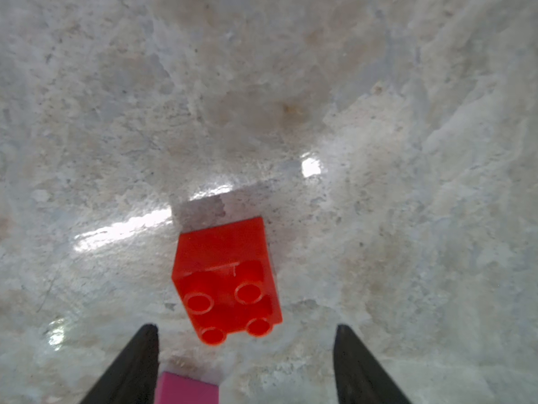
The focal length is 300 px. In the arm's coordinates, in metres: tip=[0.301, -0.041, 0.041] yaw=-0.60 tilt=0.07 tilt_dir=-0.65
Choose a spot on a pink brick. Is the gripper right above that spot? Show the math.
Pink brick: at (187, 399)
Going straight down, the gripper lands at: (251, 316)
Gap right in the image ≈ -0.030 m
Gap up in the image ≈ -0.074 m
Image right, in the arm's axes = (cos(yaw), sin(yaw)) = (cos(-0.60), sin(-0.60)) = (0.825, -0.565)
Image up, in the arm's axes = (-sin(yaw), cos(yaw)) = (0.565, 0.825)
Move = gap right × image right + gap up × image up = -0.030 × (0.825, -0.565) + (-0.074) × (0.565, 0.825) = (-0.067, -0.044) m
New position = tip + move = (0.301, -0.041) + (-0.067, -0.044) = (0.234, -0.085) m
Distance to move = √((-0.067)² + (-0.044)²) = 0.080 m
Lined up (within 0.02 m)? 0.080 ≥ 0.02, so no
